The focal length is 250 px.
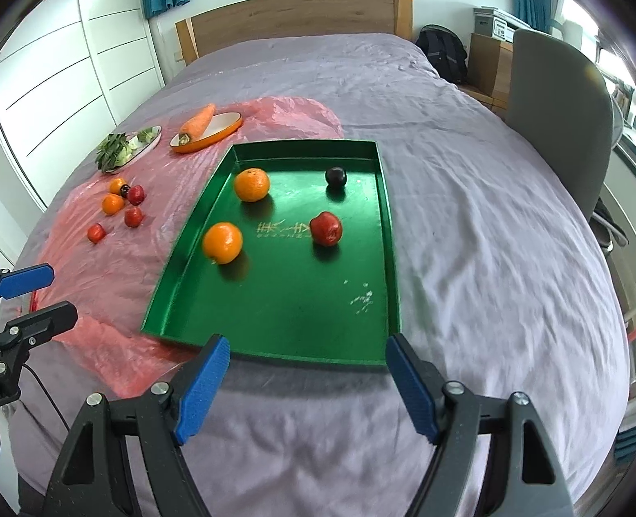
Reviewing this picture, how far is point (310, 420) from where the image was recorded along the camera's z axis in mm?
156

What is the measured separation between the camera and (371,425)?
0.151m

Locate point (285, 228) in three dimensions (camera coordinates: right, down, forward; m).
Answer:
(-0.035, -0.033, 0.275)

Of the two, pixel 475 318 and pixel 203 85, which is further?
pixel 203 85

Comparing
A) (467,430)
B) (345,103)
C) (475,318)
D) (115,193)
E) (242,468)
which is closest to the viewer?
(467,430)

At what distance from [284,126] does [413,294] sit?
35.6cm

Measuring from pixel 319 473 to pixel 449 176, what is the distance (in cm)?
37.9

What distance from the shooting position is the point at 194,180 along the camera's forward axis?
1.107 feet

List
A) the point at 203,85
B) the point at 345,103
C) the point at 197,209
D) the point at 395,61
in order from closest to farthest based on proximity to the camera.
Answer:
the point at 197,209
the point at 345,103
the point at 203,85
the point at 395,61

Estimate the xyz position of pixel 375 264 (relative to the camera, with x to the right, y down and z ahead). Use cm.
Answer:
(5.6, 0.5, 24.3)

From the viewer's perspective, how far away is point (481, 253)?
23.2 cm

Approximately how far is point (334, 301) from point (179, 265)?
166mm

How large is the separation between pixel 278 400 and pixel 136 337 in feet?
0.508

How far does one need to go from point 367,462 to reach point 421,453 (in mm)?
41

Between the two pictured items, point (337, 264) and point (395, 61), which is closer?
point (337, 264)

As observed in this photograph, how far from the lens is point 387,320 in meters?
0.207

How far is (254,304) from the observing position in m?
0.223

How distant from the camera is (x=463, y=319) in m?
0.197

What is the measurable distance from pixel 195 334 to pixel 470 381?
0.806 ft

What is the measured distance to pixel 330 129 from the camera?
16.15 inches

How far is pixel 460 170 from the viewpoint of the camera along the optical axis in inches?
12.89

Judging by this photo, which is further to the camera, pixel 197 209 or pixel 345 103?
pixel 345 103

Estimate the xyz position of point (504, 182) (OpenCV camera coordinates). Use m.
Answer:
(0.297, -0.124, 0.307)
